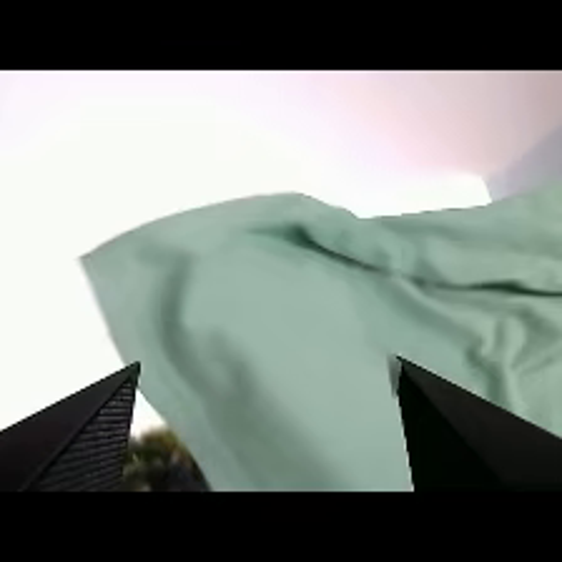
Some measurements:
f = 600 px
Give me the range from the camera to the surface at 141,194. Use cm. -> 35.3 cm
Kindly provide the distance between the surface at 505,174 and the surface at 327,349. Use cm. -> 16.9 cm
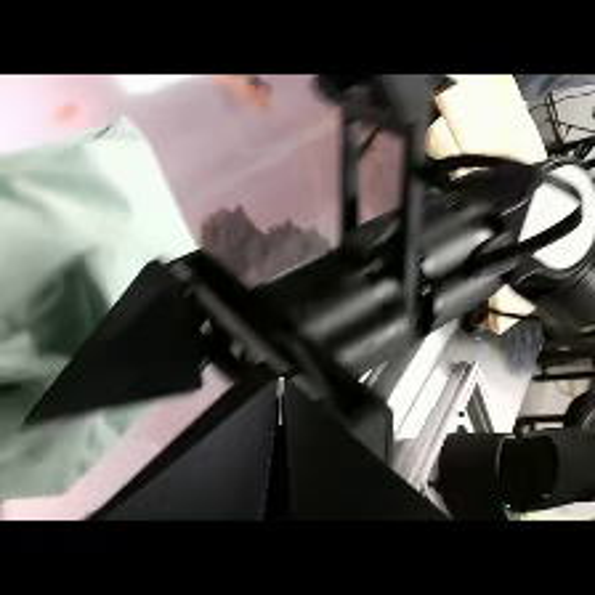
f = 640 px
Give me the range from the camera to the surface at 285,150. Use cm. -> 63.9 cm
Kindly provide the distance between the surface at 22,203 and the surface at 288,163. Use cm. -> 31.4 cm
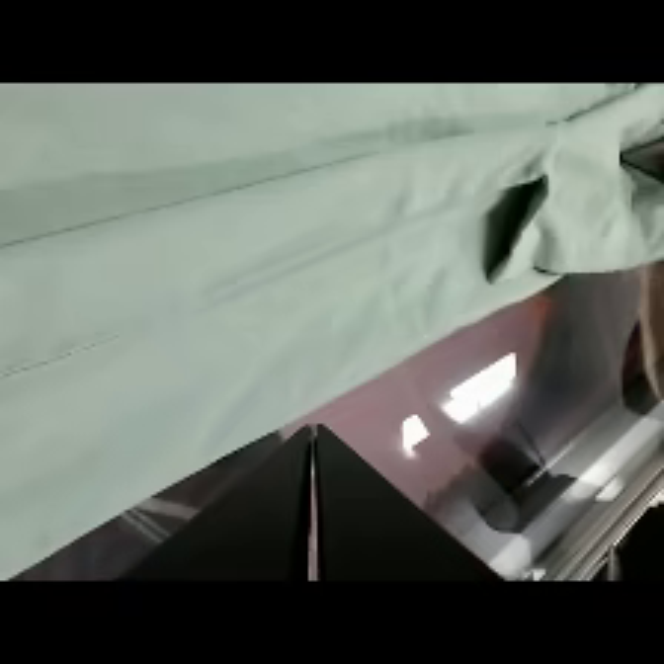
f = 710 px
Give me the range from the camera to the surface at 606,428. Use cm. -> 73.5 cm
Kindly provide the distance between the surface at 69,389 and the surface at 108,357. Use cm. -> 2.0 cm
